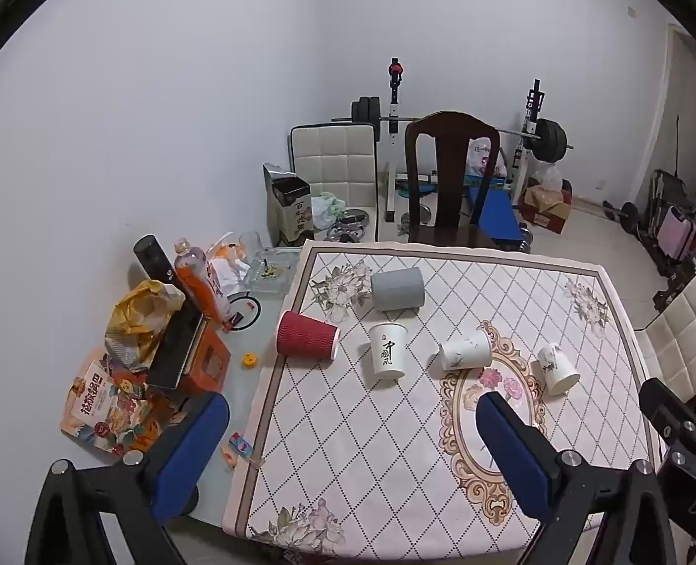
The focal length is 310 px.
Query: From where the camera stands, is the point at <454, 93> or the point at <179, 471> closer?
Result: point at <179, 471>
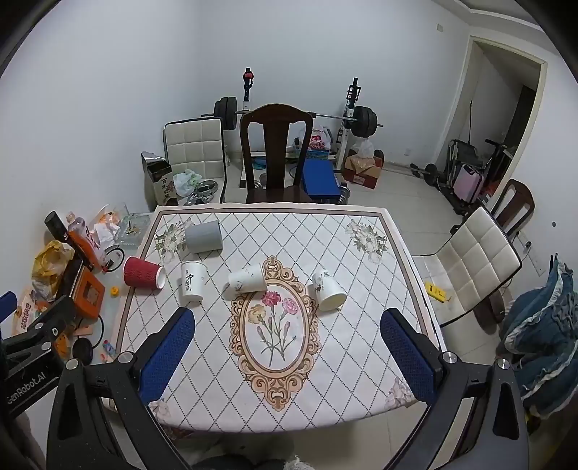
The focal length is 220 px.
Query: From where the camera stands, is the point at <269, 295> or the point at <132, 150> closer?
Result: point at <269, 295>
